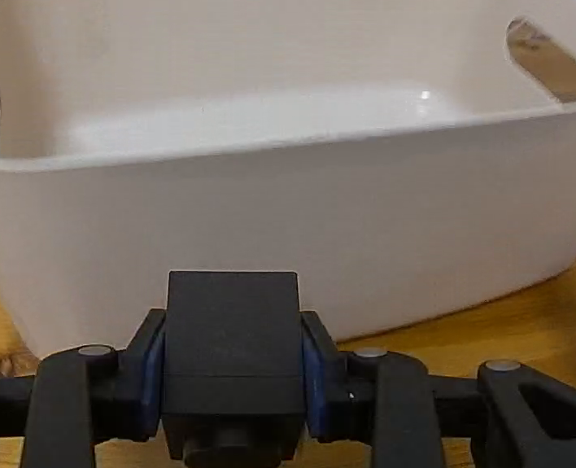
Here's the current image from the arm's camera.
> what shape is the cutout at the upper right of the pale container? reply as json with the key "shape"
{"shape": "rounded"}
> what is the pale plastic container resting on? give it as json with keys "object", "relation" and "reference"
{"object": "pale plastic container", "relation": "on", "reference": "brown wood-like surface"}
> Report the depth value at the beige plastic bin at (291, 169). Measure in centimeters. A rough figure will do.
16 cm
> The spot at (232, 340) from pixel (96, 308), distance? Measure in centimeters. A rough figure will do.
7 cm
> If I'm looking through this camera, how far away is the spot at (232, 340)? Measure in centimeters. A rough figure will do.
13 cm
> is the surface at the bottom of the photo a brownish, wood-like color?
yes, it is
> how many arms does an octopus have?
an octopus has eight arms.
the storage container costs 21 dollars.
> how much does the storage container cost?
the storage container costs 21 dollars.
